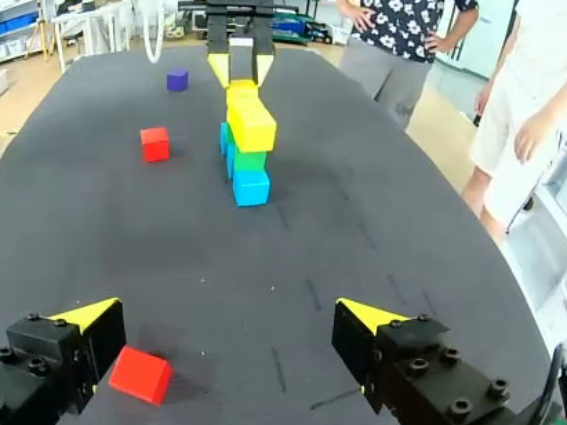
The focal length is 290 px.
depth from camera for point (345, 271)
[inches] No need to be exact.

Maybe 10 in.

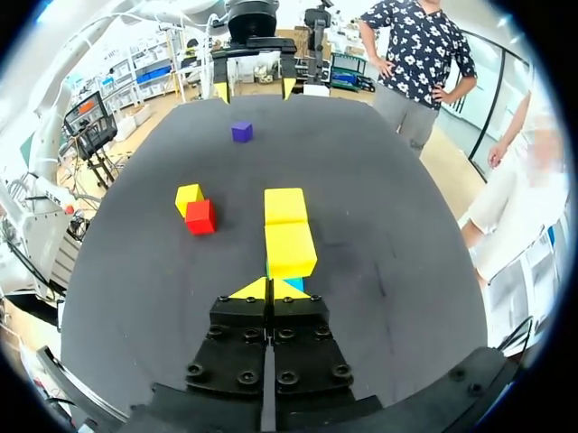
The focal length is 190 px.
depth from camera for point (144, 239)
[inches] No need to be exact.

Maybe 9 in.

